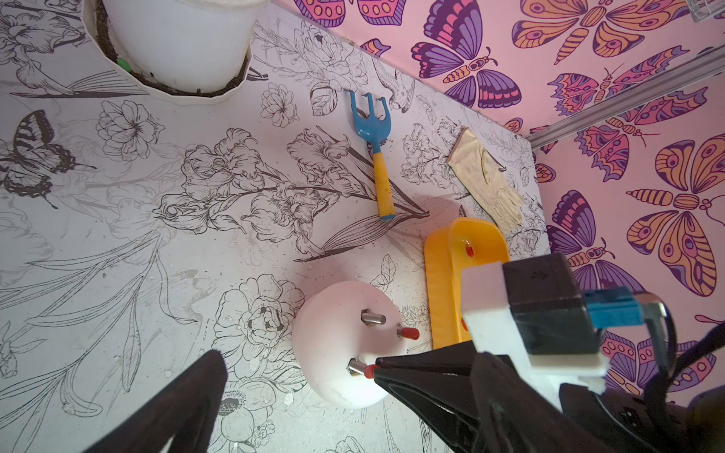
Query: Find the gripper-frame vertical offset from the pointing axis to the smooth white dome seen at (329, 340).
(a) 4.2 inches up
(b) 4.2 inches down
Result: b
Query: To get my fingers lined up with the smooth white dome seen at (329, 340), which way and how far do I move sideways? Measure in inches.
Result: 0.7 inches left.
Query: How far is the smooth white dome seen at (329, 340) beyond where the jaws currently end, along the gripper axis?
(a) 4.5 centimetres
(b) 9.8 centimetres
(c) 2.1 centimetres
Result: b
